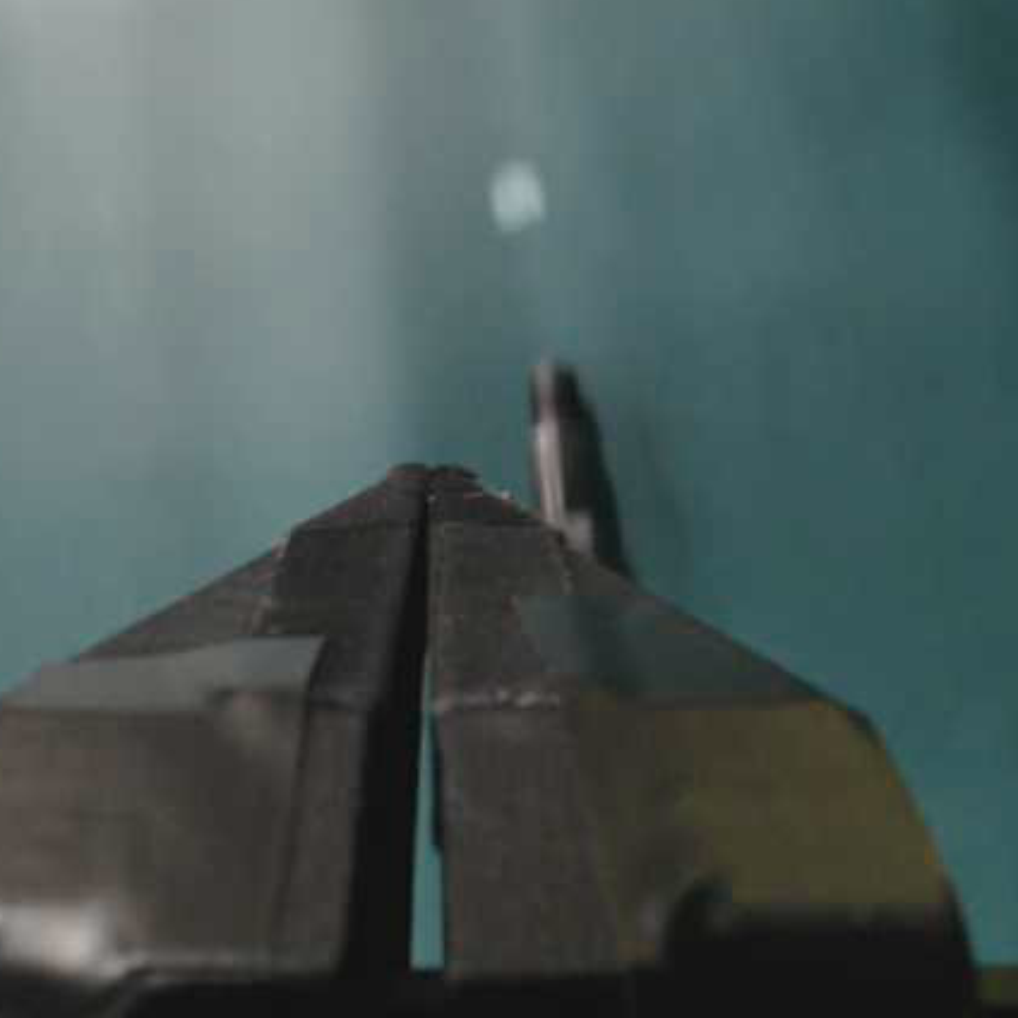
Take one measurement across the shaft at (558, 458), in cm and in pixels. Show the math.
Real size ~ 1.4 cm
Endpoints: (531, 459), (594, 457)
Size in pixels = sqrt((594 - 531)**2 + (459 - 457)**2) = 63 px
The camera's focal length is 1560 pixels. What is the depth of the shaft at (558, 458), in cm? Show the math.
Depth = focal length * real size / size in pixels = 1560 * 1.4 / 63 = 34.7 cm
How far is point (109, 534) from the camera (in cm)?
35.2
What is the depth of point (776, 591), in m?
0.33
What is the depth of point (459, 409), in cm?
35.0
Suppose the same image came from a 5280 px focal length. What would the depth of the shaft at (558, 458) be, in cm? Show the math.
Depth = focal length * real size / size in pixels = 5280 * 1.4 / 63 = 117.3 cm
